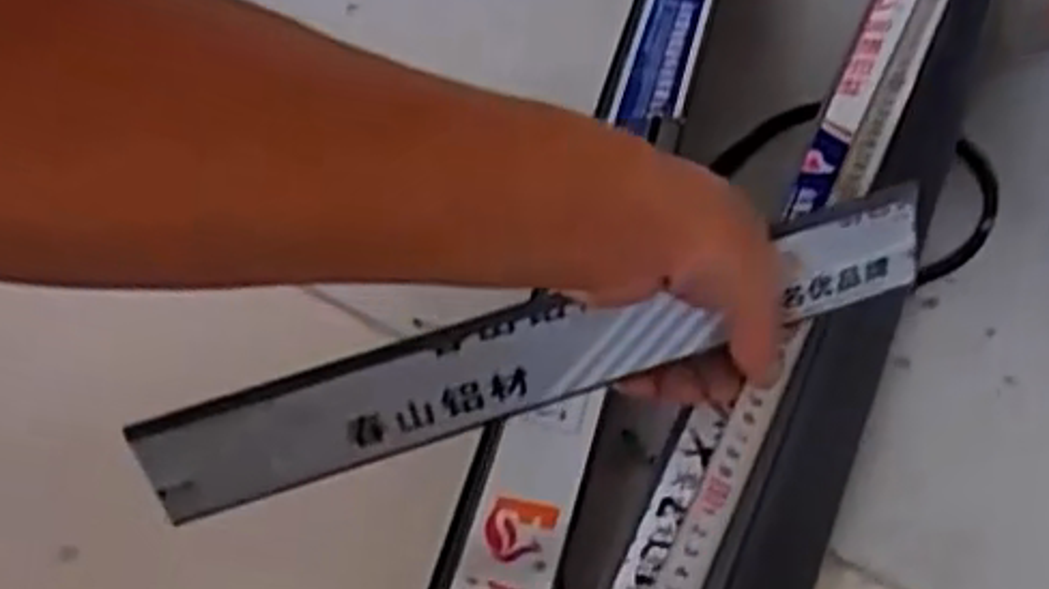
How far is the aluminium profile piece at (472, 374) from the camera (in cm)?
47.5
